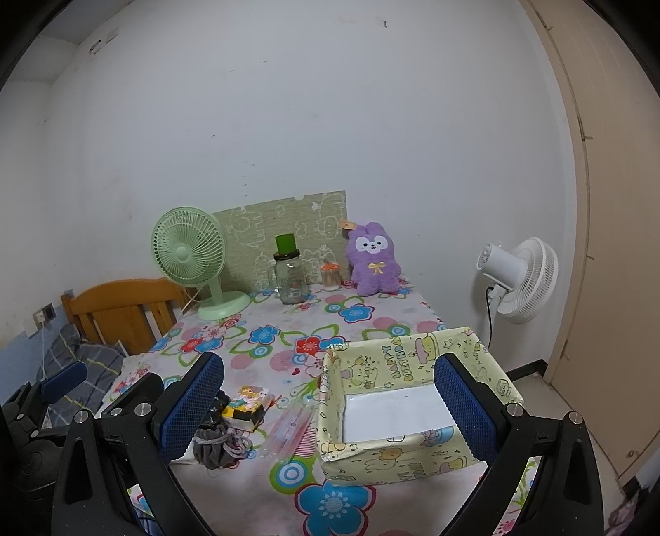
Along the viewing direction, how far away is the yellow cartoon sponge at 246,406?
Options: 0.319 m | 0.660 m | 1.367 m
0.319 m
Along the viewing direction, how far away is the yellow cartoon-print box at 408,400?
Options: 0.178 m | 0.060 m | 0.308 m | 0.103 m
0.308 m
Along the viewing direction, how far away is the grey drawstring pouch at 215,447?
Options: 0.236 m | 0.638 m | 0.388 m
0.236 m
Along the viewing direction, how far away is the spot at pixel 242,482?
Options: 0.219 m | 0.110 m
0.219 m
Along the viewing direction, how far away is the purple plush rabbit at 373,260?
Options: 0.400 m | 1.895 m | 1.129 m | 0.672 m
0.672 m
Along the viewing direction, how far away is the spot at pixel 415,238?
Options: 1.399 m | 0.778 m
0.778 m
